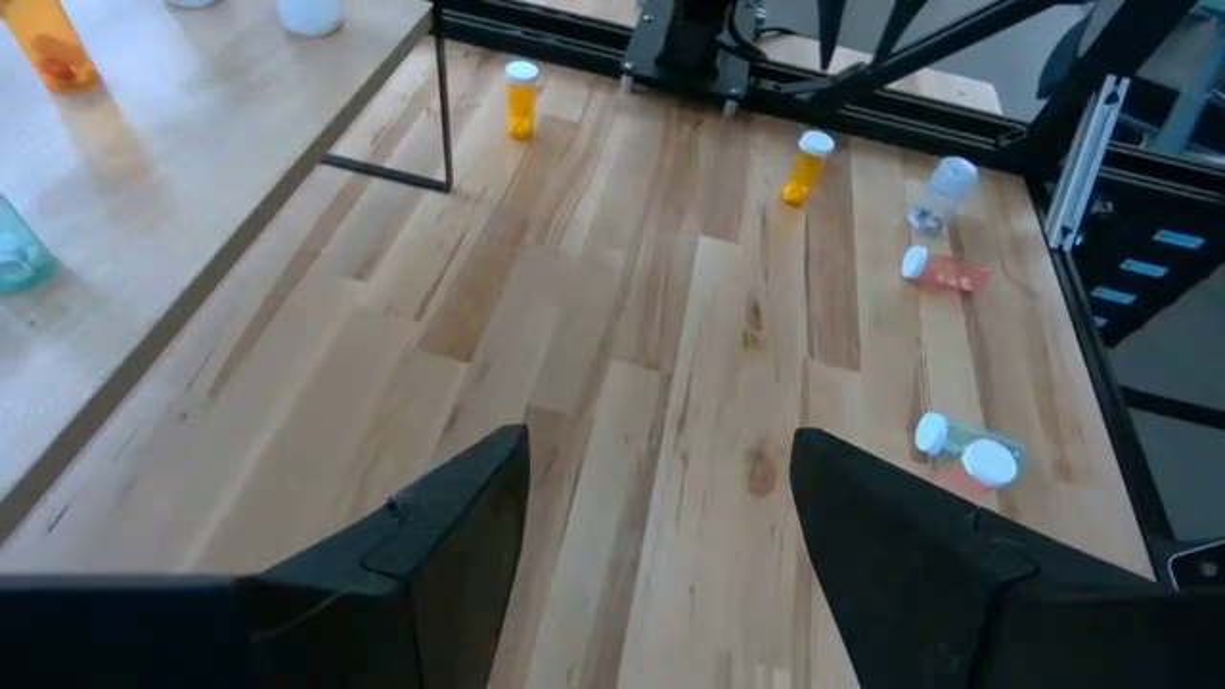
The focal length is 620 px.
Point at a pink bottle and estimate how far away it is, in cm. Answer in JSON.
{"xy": [938, 270], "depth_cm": 51.2}
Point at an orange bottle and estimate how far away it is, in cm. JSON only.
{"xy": [62, 77], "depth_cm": 29.0}
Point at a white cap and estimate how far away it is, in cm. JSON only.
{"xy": [988, 462], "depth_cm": 34.1}
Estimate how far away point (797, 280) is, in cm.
49.0
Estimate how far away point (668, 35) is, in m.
0.60
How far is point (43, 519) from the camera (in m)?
0.32
